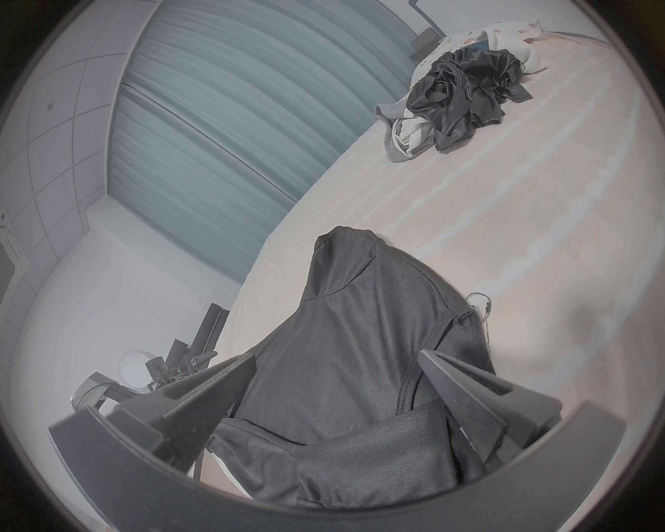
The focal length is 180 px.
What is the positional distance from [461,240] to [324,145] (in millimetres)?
1472

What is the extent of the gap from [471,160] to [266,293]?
0.605 m

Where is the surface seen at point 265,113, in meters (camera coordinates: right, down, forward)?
(-0.524, -1.193, 1.083)

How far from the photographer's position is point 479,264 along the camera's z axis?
0.127m

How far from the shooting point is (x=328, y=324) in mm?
233

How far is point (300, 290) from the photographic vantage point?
0.376 m

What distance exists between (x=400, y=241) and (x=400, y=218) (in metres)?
0.044

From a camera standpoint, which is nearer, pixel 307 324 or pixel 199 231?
pixel 307 324

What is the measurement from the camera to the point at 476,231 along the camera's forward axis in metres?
0.141

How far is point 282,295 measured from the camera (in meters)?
0.440

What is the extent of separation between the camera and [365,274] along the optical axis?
0.753ft

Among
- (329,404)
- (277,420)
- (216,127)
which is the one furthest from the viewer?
(216,127)

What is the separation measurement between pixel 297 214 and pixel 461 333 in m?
0.965

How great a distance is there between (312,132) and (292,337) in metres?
1.484

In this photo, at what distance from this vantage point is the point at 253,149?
128.8cm

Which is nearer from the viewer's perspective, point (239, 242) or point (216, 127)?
point (216, 127)

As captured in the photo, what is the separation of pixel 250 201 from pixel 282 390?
5.847 ft

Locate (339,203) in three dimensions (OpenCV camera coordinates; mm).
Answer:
(19, -178, 492)

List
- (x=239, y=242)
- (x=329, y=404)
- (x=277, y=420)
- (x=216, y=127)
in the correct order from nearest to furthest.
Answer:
(x=329, y=404)
(x=277, y=420)
(x=216, y=127)
(x=239, y=242)

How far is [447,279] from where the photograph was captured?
0.145 metres

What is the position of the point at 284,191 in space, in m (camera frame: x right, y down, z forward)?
(-0.441, -0.688, 1.557)

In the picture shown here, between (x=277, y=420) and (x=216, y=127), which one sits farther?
(x=216, y=127)

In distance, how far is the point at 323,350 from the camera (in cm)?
21.3
